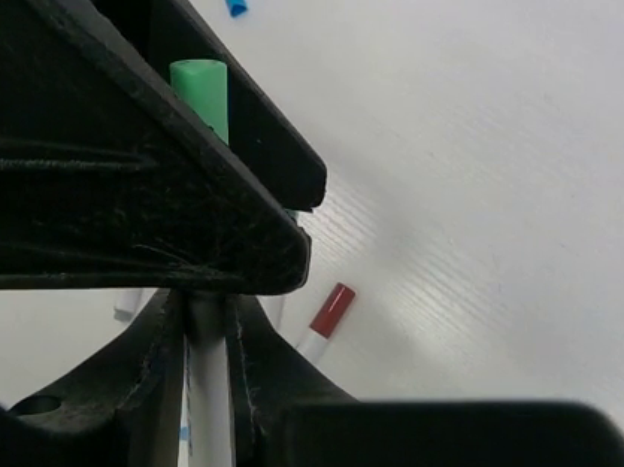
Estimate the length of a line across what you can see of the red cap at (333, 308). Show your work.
Physical span ≈ 2.9 cm
Edges: (318, 333), (347, 288)
Span in pixels = √((347 − 318)² + (333 − 288)²) = 54 px
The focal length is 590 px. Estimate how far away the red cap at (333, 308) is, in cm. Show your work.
Distance = focal length × physical span ÷ span in pixels = 590 × 2.9 ÷ 54 = 31.7 cm
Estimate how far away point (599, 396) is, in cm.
27.1
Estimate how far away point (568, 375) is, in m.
0.278
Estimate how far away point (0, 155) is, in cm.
10.7
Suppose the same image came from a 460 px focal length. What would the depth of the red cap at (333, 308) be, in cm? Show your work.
Distance = focal length × physical span ÷ span in pixels = 460 × 2.9 ÷ 54 = 24.7 cm
